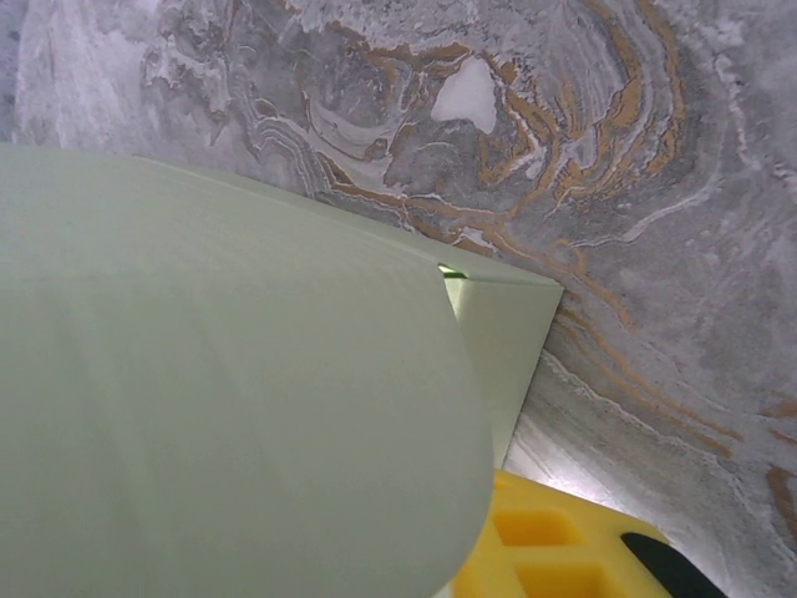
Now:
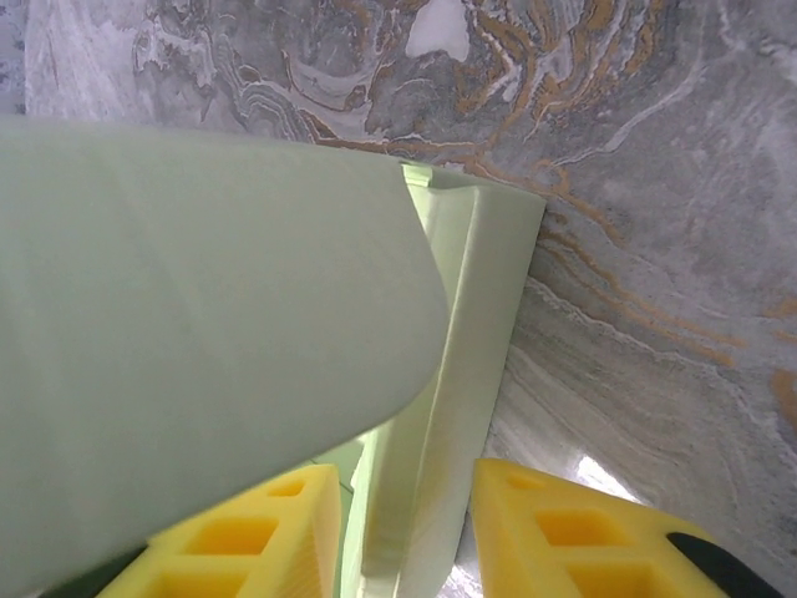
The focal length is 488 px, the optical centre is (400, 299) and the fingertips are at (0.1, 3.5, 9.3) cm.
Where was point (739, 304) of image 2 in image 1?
[741, 401]
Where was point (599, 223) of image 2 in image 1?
[612, 307]
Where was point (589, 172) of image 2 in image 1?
[606, 258]
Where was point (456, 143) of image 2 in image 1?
[476, 210]
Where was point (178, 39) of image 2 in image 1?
[192, 61]
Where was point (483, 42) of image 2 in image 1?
[510, 119]
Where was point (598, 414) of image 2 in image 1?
[599, 486]
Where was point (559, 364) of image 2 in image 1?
[564, 434]
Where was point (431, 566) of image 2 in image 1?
out of view
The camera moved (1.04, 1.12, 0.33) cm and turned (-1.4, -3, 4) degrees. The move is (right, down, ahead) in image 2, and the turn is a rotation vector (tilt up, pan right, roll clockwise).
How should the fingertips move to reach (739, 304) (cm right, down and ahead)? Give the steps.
Same point in image 1: (741, 401)
Lens distortion: small
Corrected for the turn = (741, 401) rotated by (1.4, 3, -4) degrees = (785, 367)
Parallax in y = 367 - 304 = 63 px
Pixels from centre = 367 - 299 = 68 px
Depth = (focal length * move down - pixels from centre * move ahead) / parallax = (488 * 1.12 - 68 * 0.33) / 63 = (546.56 - 22.44) / 63 = 524.12 / 63 = 8.3 cm
Right of the camera = (x - centre x) * depth / focal length = (739 - 400) * 8.3 / 488 = 5.8 cm
Down from the camera = (y - centre y) * depth / focal length = (304 - 299) * 8.3 / 488 = 0.1 cm
From the fingertips = (right, down, depth) - fingertips = (5.8, 0.1, 8.3) - (0.1, 3.5, 9.3) = (5.7, -3.4, -1.0) cm
Would closing now pinch that exact spot? no
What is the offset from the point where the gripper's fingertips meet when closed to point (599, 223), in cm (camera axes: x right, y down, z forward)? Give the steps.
Same point in image 1: (612, 307)
Lens distortion: small
Corrected for the turn = (612, 307) rotated by (1.4, 3, -4) degrees = (643, 279)
Parallax in y = 279 - 223 = 56 px
Pixels from centre = 279 - 299 = -20 px
Depth = (focal length * move down - pixels from centre * move ahead) / parallax = (488 * 1.12 - (-20) * 0.33) / 56 = (546.56 - (-6.6)) / 56 = 553.16 / 56 = 9.9 cm
Right of the camera = (x - centre x) * depth / focal length = (599 - 400) * 9.9 / 488 = 4.0 cm
Down from the camera = (y - centre y) * depth / focal length = (223 - 299) * 9.9 / 488 = -1.5 cm
From the fingertips = (right, down, depth) - fingertips = (4.0, -1.5, 9.9) - (0.1, 3.5, 9.3) = (3.9, -5.0, 0.6) cm
Would closing now pinch that exact spot? no
